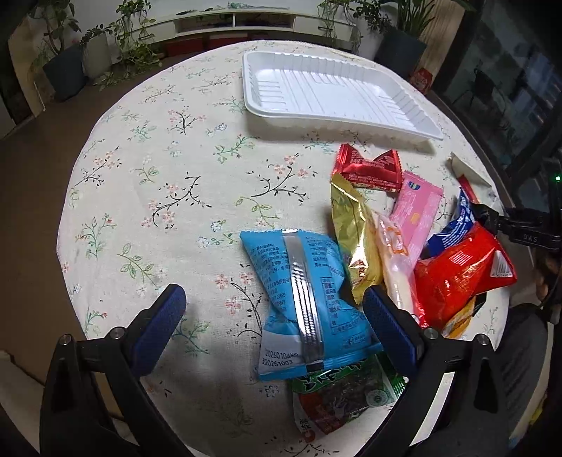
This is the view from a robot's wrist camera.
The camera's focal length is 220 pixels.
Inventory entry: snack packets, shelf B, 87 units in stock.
The gold packet at pixel 355,232 — depth? Round it. Don't use digits.
Answer: five inches
Which is at a greater distance from the camera, the white tray at pixel 334,95 or the light blue snack bag at pixel 299,299?
Answer: the white tray
By what amount is the surface at 113,121 deeper than the surface at 122,251? Round it. Don't use digits.
Answer: three inches
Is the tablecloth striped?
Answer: No, it has a floral pattern.
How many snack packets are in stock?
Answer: 87 units
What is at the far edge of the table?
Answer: An empty white tray.
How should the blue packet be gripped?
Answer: Gently, so the contents aren't crushed.
